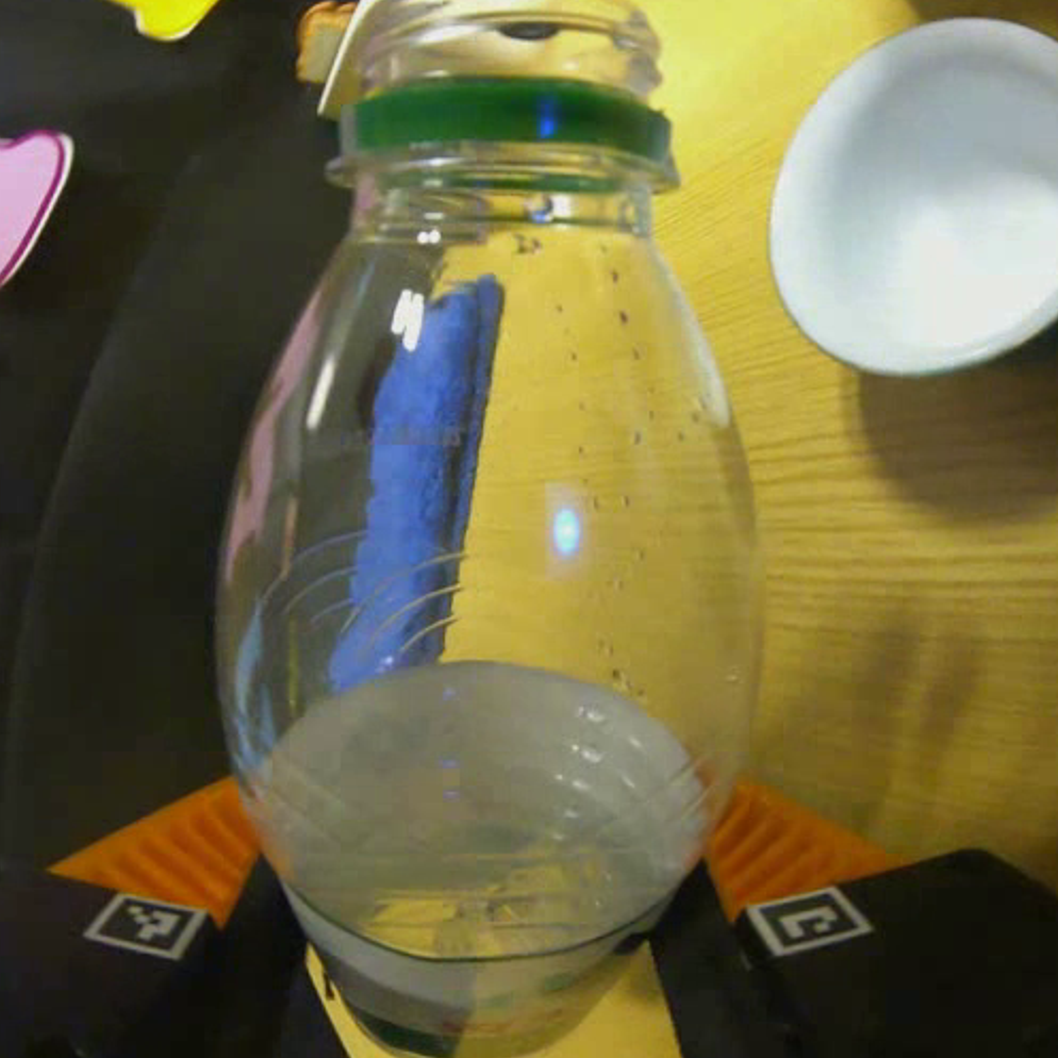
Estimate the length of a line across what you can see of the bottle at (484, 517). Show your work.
Actual size ≈ 5.8 cm
Edges: (230, 517), (752, 517)
Size in pixels = 752 − 230 = 522 px
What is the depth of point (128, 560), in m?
0.432
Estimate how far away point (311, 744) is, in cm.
6.8
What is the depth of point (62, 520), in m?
0.410
